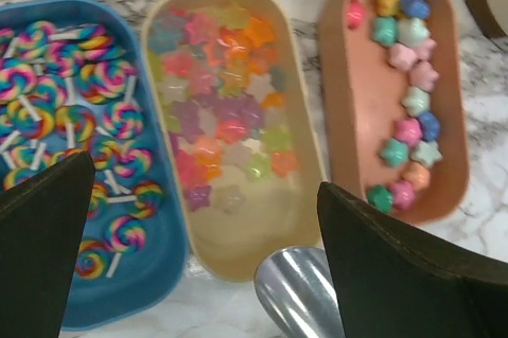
Nearest to the fingers out of the beige container seen at column 277, row 215 and the blue tray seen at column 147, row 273? The blue tray.
